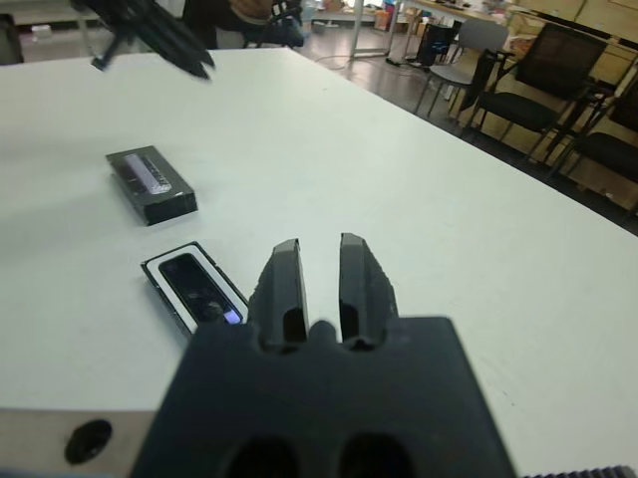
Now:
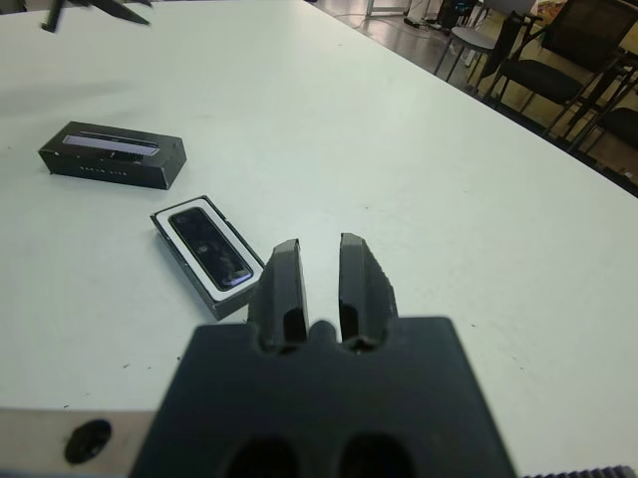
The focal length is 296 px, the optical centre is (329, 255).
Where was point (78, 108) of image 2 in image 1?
[72, 158]
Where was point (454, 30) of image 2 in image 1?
[432, 68]
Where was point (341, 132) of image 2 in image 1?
[327, 173]
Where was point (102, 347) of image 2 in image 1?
[90, 401]
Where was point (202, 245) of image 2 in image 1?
[192, 292]
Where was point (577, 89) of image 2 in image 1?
[552, 117]
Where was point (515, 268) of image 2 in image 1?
[501, 299]
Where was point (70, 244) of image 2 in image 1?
[60, 295]
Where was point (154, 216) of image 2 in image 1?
[144, 264]
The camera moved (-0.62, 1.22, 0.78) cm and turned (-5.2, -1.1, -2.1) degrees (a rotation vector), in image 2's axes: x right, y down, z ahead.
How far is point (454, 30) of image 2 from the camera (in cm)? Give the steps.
In image 1: (432, 68)
Lens distortion: small
With the camera's turn undone = (432, 68) rotated by (5.2, 1.1, 2.1) degrees = (453, 31)
Disparity in x = 453 − 454 = -1 px, too small to triangulate
Depth by eye ≈ 205.4 cm
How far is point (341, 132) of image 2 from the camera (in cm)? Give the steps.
In image 1: (327, 173)
Lens distortion: small
With the camera's turn undone = (327, 173) rotated by (5.2, 1.1, 2.1) degrees = (336, 143)
Disparity in y = 143 − 132 = 11 px
Pixels from centre = 143 − 255 = -112 px
Depth = (focal length × move down − pixels from centre × move ahead) / disparity = (296 × 1.22 − (-112) × 0.78) / 11 = (361.12 − (-87.36)) / 11 = 448.48 / 11 = 40.8 cm
